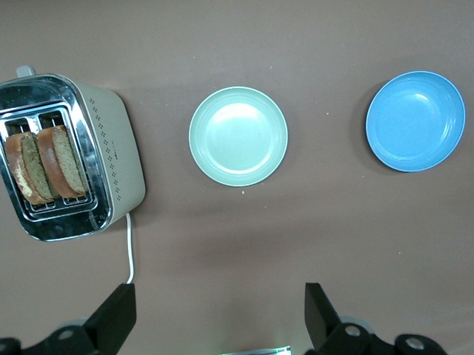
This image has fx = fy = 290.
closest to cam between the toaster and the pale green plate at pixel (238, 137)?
The toaster
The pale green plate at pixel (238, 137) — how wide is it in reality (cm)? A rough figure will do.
20 cm
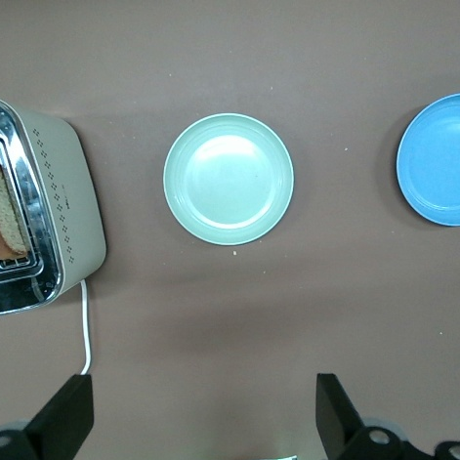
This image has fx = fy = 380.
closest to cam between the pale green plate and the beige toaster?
The beige toaster
